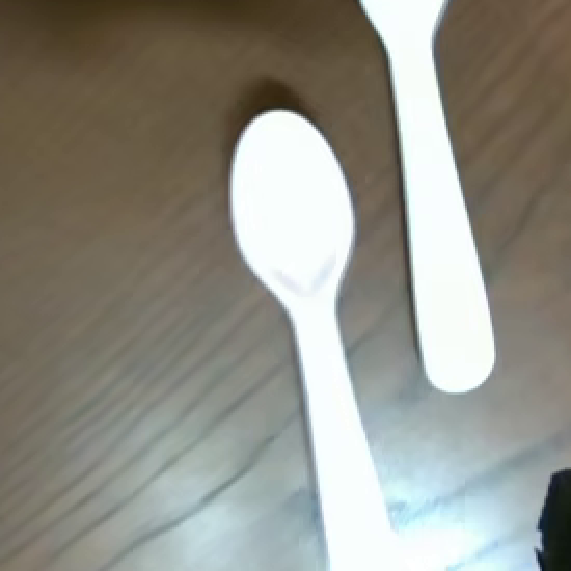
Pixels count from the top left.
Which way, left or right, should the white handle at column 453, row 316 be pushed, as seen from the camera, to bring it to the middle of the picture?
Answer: left
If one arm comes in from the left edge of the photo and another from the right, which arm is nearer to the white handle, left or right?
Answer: right
